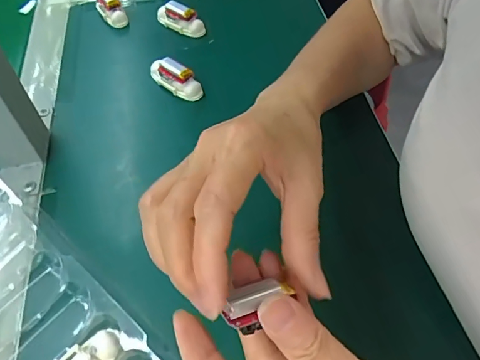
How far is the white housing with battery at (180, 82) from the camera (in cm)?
40.9
